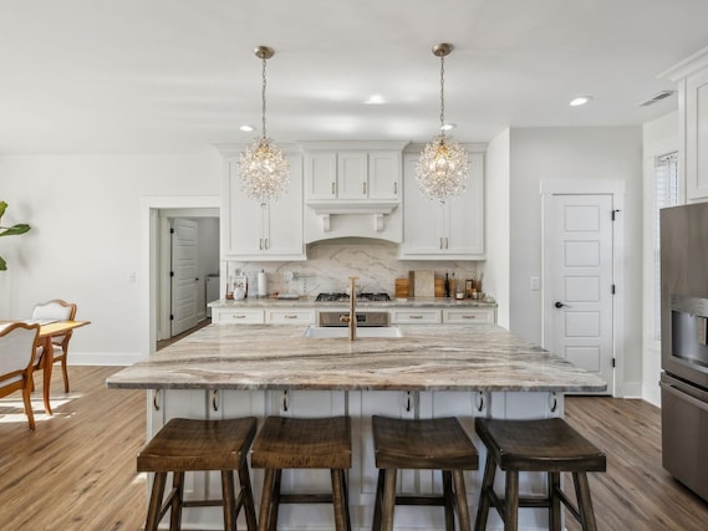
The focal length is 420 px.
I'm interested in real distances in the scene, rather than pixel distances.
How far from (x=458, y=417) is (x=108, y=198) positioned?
16.0 feet

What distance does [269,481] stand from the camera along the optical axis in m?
1.66

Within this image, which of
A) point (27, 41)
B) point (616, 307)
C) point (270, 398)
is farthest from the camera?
point (616, 307)

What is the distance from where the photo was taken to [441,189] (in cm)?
257

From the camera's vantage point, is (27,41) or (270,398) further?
(27,41)

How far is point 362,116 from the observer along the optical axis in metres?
3.65

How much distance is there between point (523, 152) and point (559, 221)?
0.75m

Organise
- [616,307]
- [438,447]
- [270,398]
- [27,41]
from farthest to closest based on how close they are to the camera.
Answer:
[616,307] → [27,41] → [270,398] → [438,447]

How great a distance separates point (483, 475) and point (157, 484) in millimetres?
1430

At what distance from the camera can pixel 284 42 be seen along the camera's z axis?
2431 mm

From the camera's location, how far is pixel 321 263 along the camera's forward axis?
4949 mm

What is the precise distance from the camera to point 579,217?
400 centimetres

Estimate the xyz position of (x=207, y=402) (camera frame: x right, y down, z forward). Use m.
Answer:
(-0.70, 0.66, 2.00)

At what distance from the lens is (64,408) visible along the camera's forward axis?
3676mm

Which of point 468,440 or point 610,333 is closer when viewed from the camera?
point 468,440

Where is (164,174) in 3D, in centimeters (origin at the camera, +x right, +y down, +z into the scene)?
(-228, -109, 502)

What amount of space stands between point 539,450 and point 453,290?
3.26 m

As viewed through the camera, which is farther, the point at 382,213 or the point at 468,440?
the point at 382,213

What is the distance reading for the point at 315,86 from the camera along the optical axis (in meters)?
3.04

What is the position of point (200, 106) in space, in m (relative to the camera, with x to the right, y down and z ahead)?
(-1.27, -1.32, 3.46)

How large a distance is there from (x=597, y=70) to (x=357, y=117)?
5.96ft

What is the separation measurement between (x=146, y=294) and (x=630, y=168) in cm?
537

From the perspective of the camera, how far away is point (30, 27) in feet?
7.42
